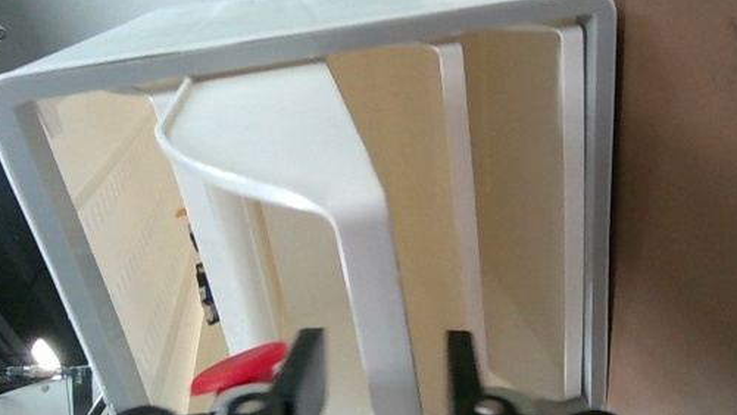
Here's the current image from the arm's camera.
Question: distance left right from fingers to the red button at [247, 367]? (in cm)
Answer: left: 4.7 centimetres

Question: Give me the range from the camera to the red button at [247, 367]. (in cm)
Answer: 19.2 centimetres

